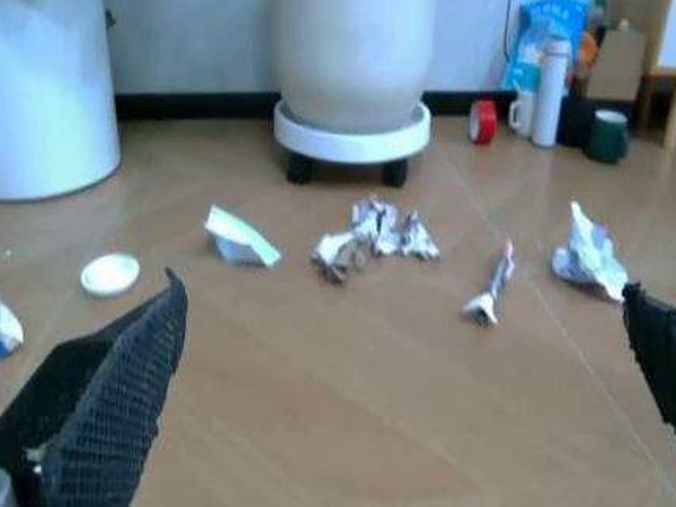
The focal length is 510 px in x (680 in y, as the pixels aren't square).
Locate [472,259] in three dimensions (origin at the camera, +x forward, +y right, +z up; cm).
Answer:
(95.5, 25.6, -0.9)

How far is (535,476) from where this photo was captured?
57.1 cm

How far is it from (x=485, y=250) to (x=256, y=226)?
0.465 meters

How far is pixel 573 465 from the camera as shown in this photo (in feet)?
1.910

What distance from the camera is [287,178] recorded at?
1245 millimetres

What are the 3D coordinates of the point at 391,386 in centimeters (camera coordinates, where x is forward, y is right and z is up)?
(68.5, 7.3, -13.7)

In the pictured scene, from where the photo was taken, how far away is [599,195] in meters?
1.200

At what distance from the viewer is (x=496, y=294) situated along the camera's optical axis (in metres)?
0.822

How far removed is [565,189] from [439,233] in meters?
0.398

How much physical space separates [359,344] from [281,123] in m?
0.617

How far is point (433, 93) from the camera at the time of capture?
1660mm

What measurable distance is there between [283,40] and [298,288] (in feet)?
1.623

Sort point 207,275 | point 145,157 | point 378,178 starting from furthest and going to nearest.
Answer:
point 145,157 > point 378,178 > point 207,275

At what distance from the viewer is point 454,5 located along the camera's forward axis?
1.578m

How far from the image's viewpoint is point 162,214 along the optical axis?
110.1cm

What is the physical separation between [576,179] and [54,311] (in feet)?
3.844

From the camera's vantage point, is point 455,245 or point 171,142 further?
point 171,142

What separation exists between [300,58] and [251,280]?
0.429m

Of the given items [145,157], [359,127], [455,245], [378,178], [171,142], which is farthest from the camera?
[171,142]

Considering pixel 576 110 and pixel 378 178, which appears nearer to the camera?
pixel 378 178

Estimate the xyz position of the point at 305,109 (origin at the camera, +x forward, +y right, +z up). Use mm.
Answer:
(1178, -75, 247)

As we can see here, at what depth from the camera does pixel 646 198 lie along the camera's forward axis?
46.92 inches

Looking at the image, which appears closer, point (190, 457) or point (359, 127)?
point (190, 457)
